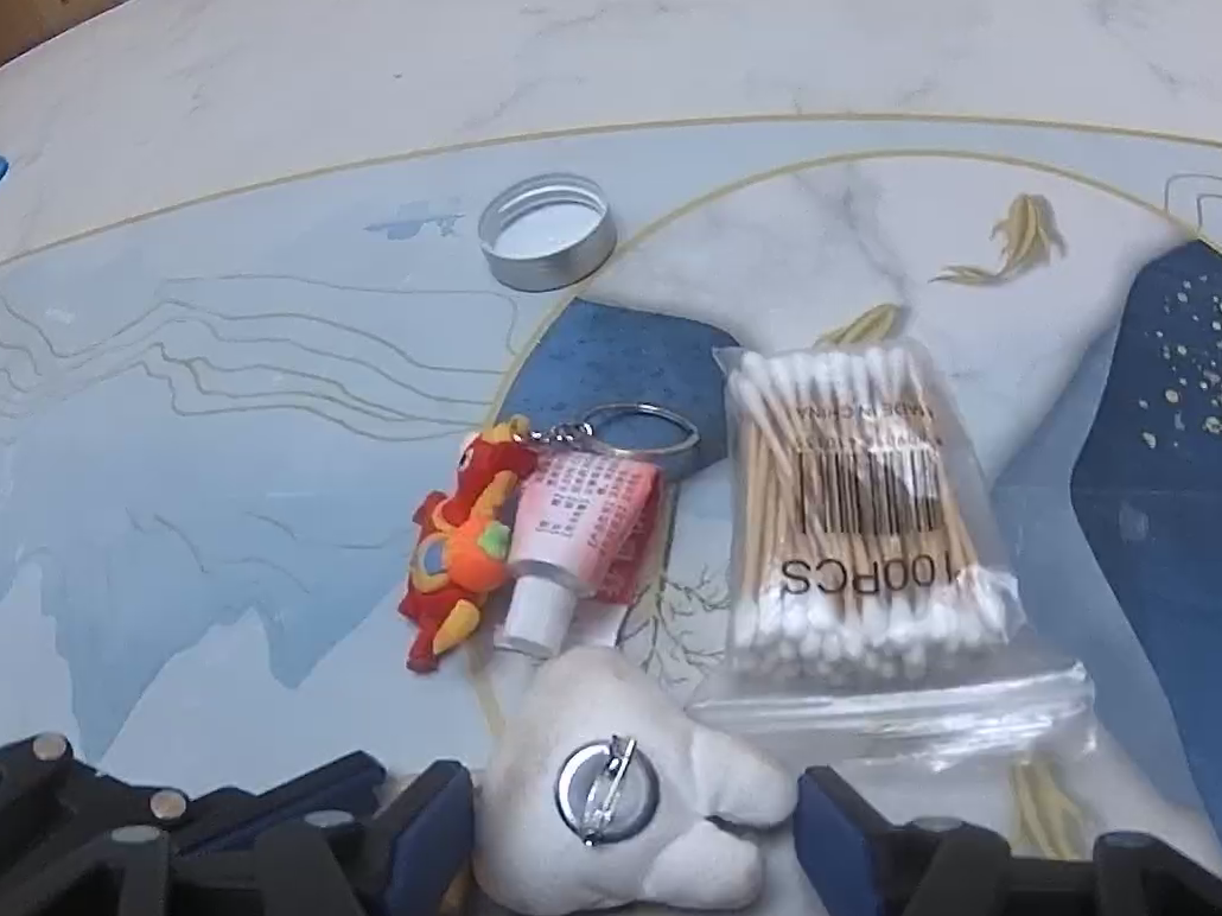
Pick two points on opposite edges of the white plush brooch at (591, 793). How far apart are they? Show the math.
Physical span ≈ 5.0 cm
Edge pixels: (497, 749), (762, 874)
Span in pixels = √((762 - 497)² + (874 - 749)²) = 293 px
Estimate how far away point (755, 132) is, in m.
0.27
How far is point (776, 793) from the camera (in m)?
0.14
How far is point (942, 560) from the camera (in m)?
0.17
